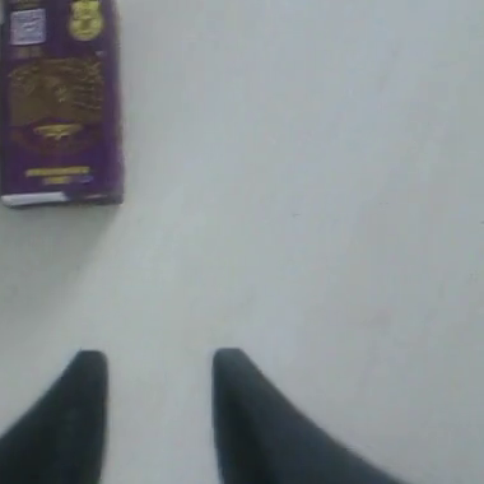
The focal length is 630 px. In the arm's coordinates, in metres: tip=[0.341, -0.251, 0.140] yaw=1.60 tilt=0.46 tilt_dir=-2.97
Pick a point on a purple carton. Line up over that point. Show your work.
Purple carton: at (59, 64)
Going straight down, the gripper lands at: (188, 385)
Gap right in the picture ≈ -0.052 m
Gap up in the picture ≈ 0.133 m
Picture right, in the arm's axes = (cos(yaw), sin(yaw)) = (cos(1.60), sin(1.60)) = (-0.029, 1.000)
Picture up, in the arm's axes = (-sin(yaw), cos(yaw)) = (-1.000, -0.029)
Move = gap right × picture right + gap up × picture up = -0.052 × (-0.029, 1.000) + 0.133 × (-1.000, -0.029) = (-0.131, -0.056) m
Goal = tip + move = (0.341, -0.251) + (-0.131, -0.056) = (0.210, -0.307) m
Distance to move = √((-0.131)² + (-0.056)²) = 0.142 m
Lined up before moving (within 0.02 m)? 0.142 ≥ 0.02, so no
